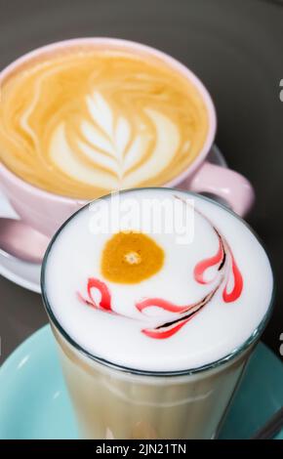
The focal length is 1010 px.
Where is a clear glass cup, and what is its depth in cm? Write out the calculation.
Position in the image: (148, 390)
Endpoints: (66, 382), (230, 399)
Size in the image = √((230 - 66)² + (399 - 382)²) = 165 px
Real size ≈ 6.6 cm
Distance from the camera = focal length × real size / size in the image = 1010 × 6.6 / 165 = 40.4 cm
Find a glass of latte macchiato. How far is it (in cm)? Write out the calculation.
Position in the image: (155, 312)
Endpoints: (145, 438), (163, 187)
Size in the image = √((163 - 145)² + (438 - 187)²) = 252 px
Real size ≈ 9.8 cm
Distance from the camera = focal length × real size / size in the image = 1010 × 9.8 / 252 = 39.3 cm
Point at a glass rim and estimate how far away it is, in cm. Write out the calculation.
Position in the image: (151, 372)
Endpoints: (42, 288), (270, 315)
Size in the image = √((270 - 42)² + (315 - 288)²) = 230 px
Real size ≈ 8.7 cm
Distance from the camera = focal length × real size / size in the image = 1010 × 8.7 / 230 = 38.2 cm
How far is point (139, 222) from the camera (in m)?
0.411
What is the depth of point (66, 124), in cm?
55.4
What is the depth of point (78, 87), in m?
0.578
